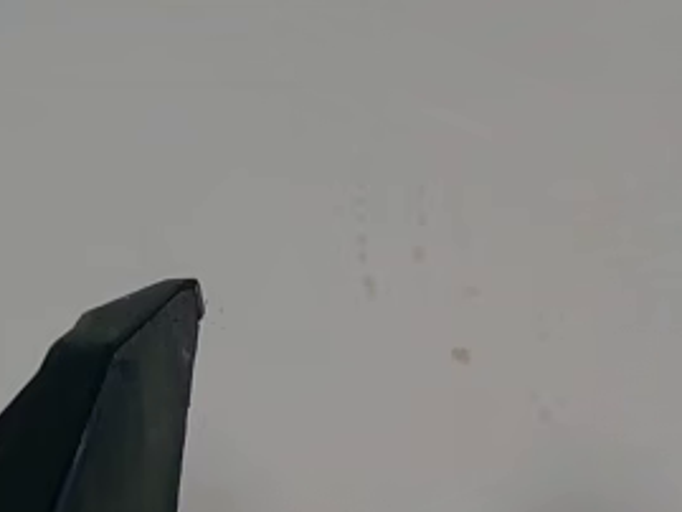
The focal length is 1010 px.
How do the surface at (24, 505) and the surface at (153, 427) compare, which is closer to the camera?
The surface at (24, 505).
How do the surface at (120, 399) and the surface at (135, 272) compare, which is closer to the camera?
The surface at (120, 399).
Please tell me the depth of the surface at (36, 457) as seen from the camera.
92 millimetres.
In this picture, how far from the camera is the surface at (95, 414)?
98 millimetres.
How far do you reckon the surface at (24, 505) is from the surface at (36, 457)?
6 millimetres.
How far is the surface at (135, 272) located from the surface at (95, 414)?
162 millimetres.
